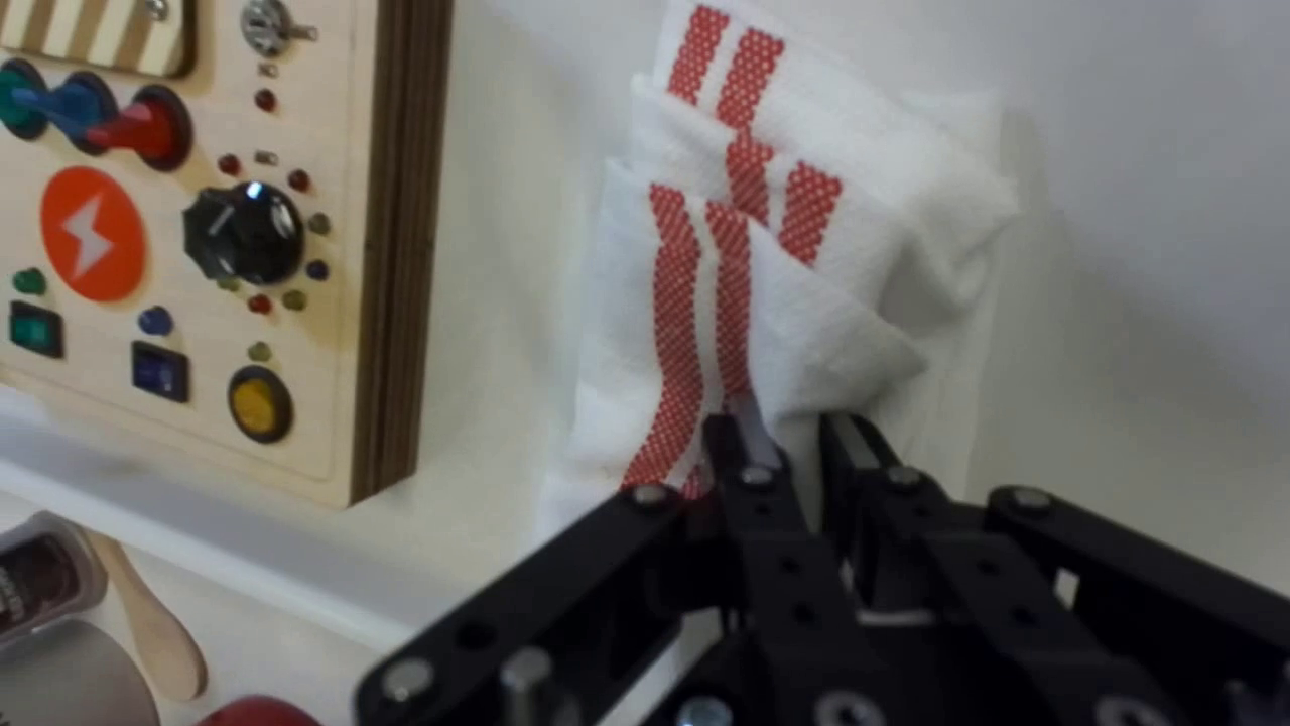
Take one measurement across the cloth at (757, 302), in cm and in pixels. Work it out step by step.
Physical size ≈ 8.4 cm
Opposite edges: (590, 251), (954, 363)
Size in the image = √((954 - 590)² + (363 - 251)²) = 381 px
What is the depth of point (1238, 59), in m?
0.145
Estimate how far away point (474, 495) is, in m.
0.233
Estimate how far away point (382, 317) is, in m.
0.207
